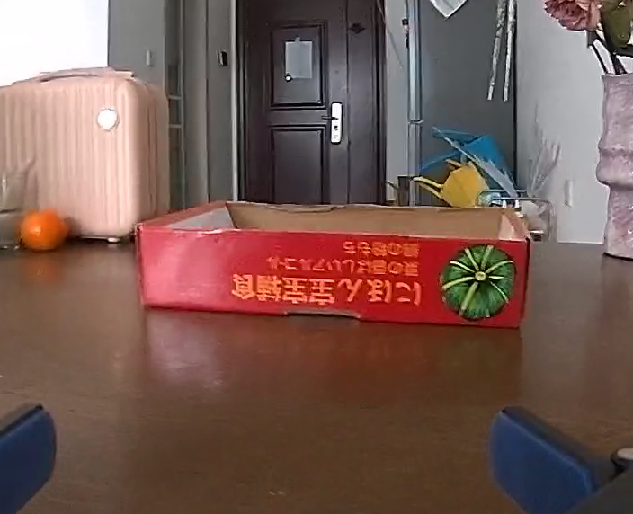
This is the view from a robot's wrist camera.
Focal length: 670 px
Does the point at column 508, row 147 sit beyond the 190 in mark from the camera?
1) No
2) Yes
1)
How much distance separates the camera from the point at column 601, row 340?
1) 27.2 in
2) 19.0 in
2)
The point at column 628, row 257 further away than the point at column 270, row 380?
1) Yes
2) No
1)
Please tell me whether the point at column 9, row 374 or the point at column 368, row 335 is farther from the camera.
1) the point at column 368, row 335
2) the point at column 9, row 374
1)
In the actual world, the point at column 368, row 335 is how far from the point at column 9, row 374?
1) 42.9 in
2) 21.0 in
3) 10.2 in
3)
what is distance of the point at column 420, row 391 to the camera
1) 7.2 in
2) 15.3 in
2)
